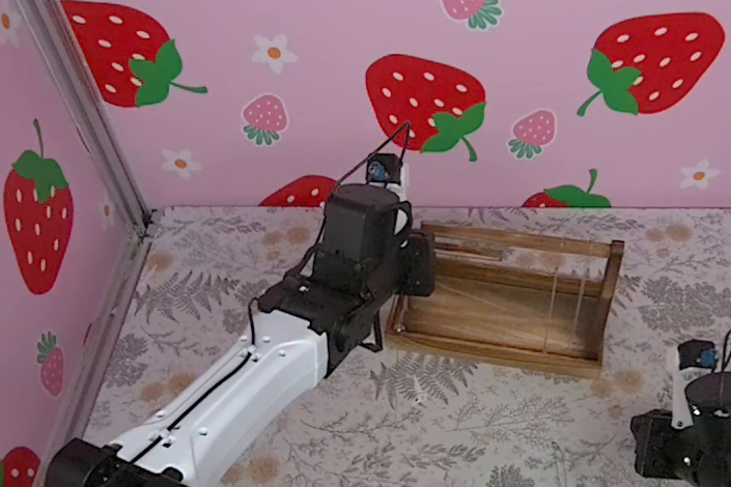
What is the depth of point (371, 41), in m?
1.045
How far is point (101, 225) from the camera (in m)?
1.187
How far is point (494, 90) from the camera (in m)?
1.105
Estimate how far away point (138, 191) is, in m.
1.235
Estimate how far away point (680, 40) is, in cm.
104.5
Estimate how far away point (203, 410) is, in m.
0.517
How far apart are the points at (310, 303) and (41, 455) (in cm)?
61.5
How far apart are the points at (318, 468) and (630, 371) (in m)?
0.440
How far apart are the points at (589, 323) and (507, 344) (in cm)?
12.1
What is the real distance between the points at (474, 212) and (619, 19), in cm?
37.6
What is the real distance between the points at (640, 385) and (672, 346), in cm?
8.6
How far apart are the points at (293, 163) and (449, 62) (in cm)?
30.9
